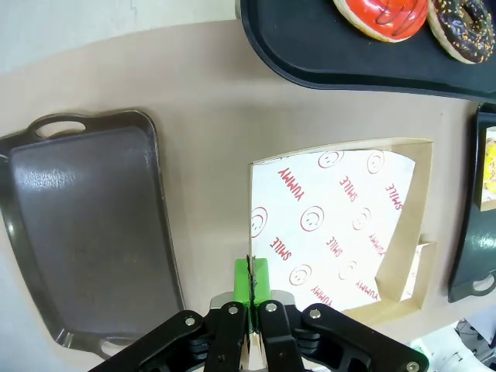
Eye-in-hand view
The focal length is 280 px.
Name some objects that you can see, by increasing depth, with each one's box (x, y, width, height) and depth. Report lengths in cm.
1. black tray: [0, 111, 184, 246]; 34.3 cm
2. black tray: [448, 104, 48, 198]; 42.7 cm

